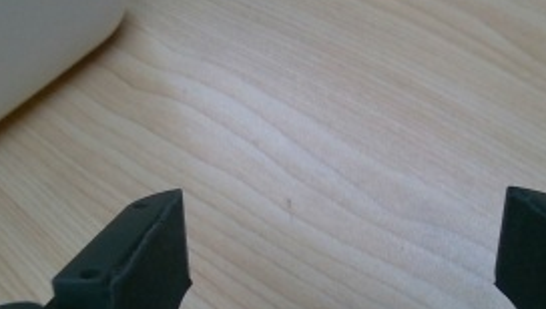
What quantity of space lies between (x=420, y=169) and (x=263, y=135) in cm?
6.8

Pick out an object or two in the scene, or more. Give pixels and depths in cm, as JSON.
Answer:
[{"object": "bare light wooden table", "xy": [400, 113], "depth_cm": 19.0}]

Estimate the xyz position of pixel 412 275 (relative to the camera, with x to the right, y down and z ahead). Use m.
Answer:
(0.051, 0.044, 0.153)

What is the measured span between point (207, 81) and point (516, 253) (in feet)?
0.522

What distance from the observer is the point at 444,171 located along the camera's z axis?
0.173 metres

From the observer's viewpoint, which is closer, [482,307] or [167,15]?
[482,307]

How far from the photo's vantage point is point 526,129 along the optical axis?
0.178 metres

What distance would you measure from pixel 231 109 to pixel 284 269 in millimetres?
78

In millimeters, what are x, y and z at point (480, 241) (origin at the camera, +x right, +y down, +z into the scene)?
(78, 33, 156)

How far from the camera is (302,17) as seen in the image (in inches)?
8.93

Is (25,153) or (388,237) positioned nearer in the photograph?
(388,237)

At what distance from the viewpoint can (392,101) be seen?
0.193 meters

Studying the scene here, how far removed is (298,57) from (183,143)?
69mm

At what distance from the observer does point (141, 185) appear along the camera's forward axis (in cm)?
18.6

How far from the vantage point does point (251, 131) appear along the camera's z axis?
194mm

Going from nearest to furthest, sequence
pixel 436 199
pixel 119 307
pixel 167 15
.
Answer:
pixel 119 307
pixel 436 199
pixel 167 15

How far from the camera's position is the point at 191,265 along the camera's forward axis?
0.164 m

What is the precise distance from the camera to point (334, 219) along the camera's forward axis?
16.8 cm
